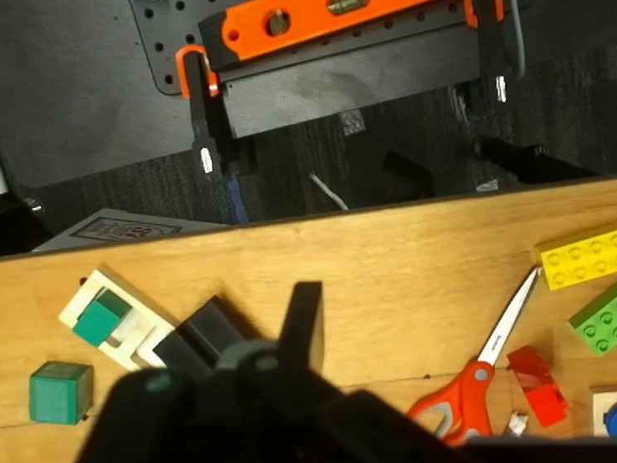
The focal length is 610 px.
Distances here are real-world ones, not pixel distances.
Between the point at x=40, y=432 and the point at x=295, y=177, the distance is 94.2 centimetres.
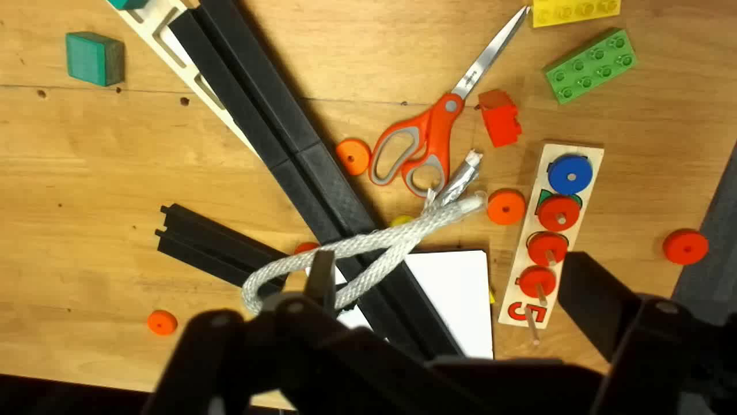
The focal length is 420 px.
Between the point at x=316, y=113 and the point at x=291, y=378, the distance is 33.3 centimetres.
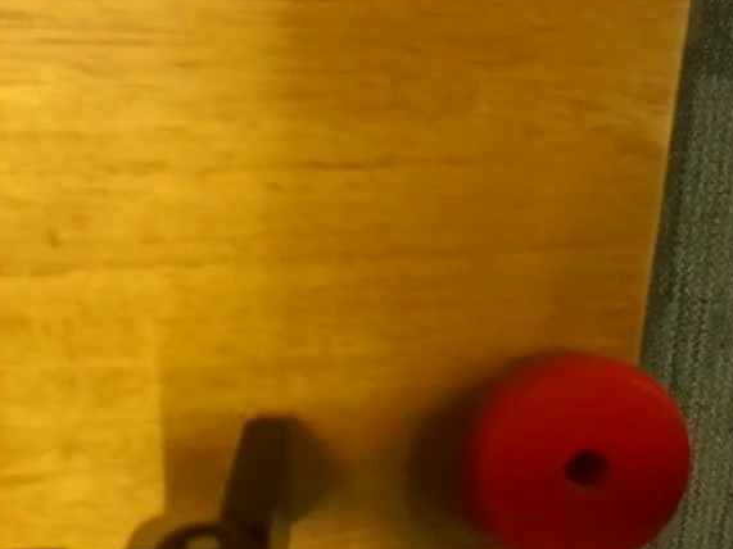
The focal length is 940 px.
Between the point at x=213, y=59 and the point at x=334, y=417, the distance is 6.0 centimetres.
